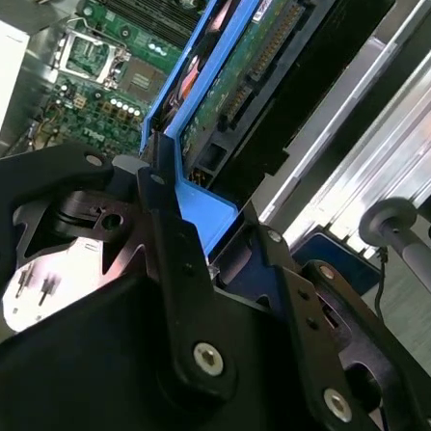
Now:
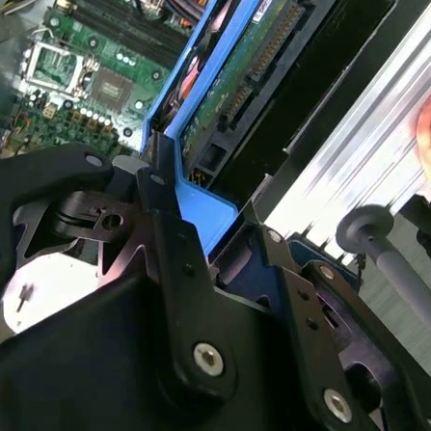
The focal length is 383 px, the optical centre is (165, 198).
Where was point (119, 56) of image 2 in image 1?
[150, 46]
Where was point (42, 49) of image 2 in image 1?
[76, 38]
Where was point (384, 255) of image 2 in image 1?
[409, 246]
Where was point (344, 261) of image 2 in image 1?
[366, 254]
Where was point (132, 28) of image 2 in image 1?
[165, 18]
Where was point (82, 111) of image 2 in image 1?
[112, 101]
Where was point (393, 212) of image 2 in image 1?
[417, 204]
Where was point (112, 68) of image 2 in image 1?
[143, 59]
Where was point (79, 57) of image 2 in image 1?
[111, 47]
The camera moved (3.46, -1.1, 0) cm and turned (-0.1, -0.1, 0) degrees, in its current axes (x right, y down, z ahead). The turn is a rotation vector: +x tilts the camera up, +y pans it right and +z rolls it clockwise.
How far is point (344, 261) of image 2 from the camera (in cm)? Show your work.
In image 1: (366, 254)
Lens distortion: small
Corrected for the turn = (366, 254) rotated by (0.1, 0.1, 0) degrees = (367, 253)
Parallax in x = 367 − 344 = 23 px
Pixels from centre = 367 − 165 = 202 px
Depth = (focal length × move right − pixels from centre × move ahead) ÷ parallax = (383 × 3.46 − 202 × 0) ÷ 23 = (1325.18 − 0) ÷ 23 = 1325.18 ÷ 23 = 57.6 cm
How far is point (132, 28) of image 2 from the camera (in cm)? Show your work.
In image 1: (165, 18)
Lens distortion: small
Corrected for the turn = (165, 18) rotated by (0.1, 0.1, 0) degrees = (166, 17)
Parallax in x = 166 − 132 = 34 px
Pixels from centre = 166 − 165 = 1 px
Depth = (focal length × move right − pixels from centre × move ahead) ÷ parallax = (383 × 3.46 − 1 × 0) ÷ 34 = (1325.18 − 0) ÷ 34 = 1325.18 ÷ 34 = 39.0 cm
